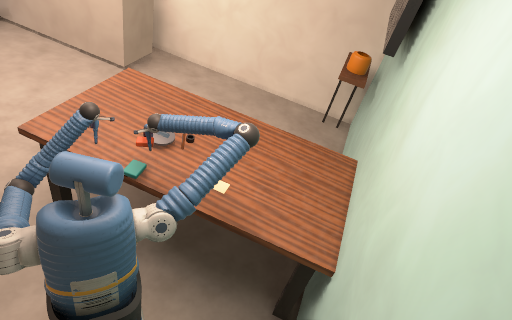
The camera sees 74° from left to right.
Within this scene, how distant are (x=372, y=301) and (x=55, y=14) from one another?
15.331ft

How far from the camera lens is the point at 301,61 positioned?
4226 millimetres

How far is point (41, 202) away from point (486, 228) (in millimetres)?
2781

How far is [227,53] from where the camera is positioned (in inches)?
177.82

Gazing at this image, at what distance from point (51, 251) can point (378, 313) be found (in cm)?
101.2

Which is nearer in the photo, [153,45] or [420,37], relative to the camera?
[420,37]

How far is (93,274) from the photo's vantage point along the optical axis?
1.137 metres

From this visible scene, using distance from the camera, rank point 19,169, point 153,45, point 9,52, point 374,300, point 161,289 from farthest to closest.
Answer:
point 153,45, point 9,52, point 19,169, point 161,289, point 374,300

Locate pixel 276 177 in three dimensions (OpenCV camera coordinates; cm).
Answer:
(13.3, 11.3, 218.5)

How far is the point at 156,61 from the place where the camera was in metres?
4.554

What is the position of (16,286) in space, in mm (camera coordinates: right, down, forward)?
(-1452, 767, 2044)

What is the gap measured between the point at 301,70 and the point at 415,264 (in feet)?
12.148

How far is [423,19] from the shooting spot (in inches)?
90.42

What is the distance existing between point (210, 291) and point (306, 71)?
9.781ft

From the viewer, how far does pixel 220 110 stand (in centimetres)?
262.9

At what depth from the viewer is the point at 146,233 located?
126.9 cm

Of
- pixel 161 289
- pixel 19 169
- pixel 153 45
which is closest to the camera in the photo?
pixel 161 289

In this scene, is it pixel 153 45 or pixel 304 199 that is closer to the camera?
pixel 304 199

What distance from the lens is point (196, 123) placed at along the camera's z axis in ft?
5.057

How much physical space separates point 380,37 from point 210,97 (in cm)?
208.2

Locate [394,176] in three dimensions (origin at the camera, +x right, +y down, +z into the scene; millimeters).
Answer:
(574, 68, 1398)

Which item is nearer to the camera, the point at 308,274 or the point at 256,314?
the point at 308,274

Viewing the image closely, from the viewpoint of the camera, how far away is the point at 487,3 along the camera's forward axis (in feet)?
3.810
